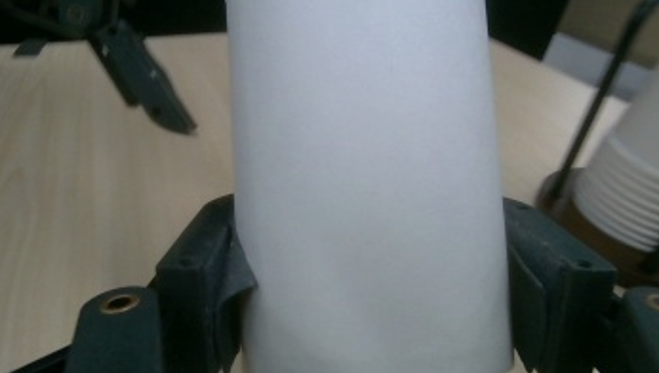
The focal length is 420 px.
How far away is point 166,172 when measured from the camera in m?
0.266

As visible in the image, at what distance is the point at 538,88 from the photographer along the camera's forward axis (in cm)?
45.2

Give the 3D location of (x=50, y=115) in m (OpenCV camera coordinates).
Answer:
(-0.209, -0.054, 0.307)

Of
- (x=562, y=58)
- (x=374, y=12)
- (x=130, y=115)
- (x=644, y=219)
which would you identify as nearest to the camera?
(x=374, y=12)

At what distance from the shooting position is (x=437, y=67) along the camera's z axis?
0.231 feet

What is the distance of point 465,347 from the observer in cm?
7.1

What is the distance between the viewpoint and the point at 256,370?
0.246ft

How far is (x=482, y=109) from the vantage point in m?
0.076

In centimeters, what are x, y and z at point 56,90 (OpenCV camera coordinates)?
(-22.6, -8.0, 34.0)

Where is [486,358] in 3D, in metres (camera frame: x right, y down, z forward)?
(0.028, 0.031, 0.073)

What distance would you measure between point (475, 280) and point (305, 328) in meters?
0.031

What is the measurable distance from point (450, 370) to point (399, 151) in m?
0.038

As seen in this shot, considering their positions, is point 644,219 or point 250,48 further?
point 644,219

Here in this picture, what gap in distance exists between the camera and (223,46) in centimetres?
45.6

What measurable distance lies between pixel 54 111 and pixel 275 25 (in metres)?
0.315

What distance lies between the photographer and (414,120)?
0.069 meters

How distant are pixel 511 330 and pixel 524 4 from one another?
137.5cm

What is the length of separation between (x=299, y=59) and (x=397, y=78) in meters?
0.016

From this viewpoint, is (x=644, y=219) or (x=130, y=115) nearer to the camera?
(x=644, y=219)

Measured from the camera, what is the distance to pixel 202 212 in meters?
0.087

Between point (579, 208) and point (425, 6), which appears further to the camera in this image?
point (579, 208)

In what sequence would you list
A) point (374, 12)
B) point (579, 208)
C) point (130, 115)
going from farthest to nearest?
point (130, 115)
point (579, 208)
point (374, 12)
